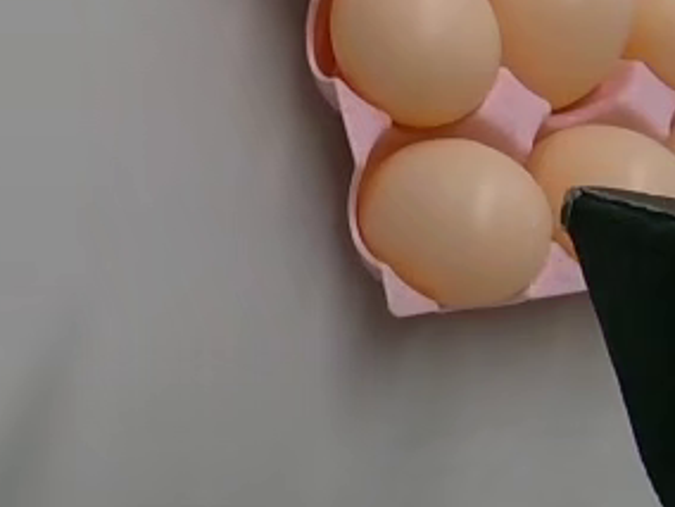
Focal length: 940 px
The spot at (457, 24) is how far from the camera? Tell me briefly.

225 mm or so.

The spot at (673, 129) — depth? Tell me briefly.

Somewhere near 274 mm.

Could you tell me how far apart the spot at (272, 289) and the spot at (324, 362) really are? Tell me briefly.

Looks like 22 mm.

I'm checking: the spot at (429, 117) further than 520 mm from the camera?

No.

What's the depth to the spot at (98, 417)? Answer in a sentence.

I'd say 213 mm.

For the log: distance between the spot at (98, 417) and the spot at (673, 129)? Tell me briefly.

175 mm or so.

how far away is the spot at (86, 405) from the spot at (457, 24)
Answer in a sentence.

I'd say 124 mm.

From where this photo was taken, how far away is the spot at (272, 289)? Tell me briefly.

Maybe 241 mm.

